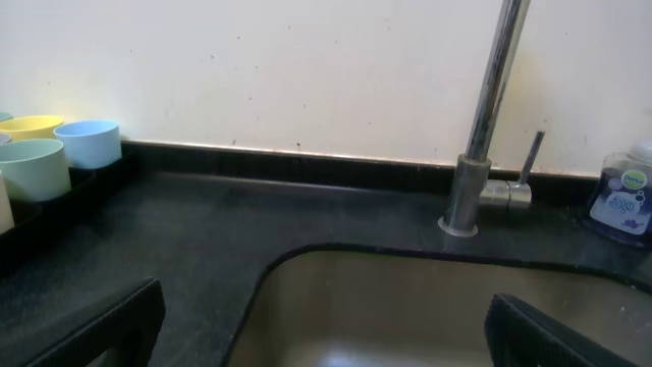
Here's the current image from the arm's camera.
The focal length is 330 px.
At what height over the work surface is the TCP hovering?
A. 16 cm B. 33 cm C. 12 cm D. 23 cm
A. 16 cm

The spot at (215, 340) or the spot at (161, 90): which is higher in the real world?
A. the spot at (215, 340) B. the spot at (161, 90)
B. the spot at (161, 90)

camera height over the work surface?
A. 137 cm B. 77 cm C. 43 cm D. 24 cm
D. 24 cm

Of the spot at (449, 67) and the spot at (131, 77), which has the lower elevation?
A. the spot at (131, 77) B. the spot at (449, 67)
A. the spot at (131, 77)

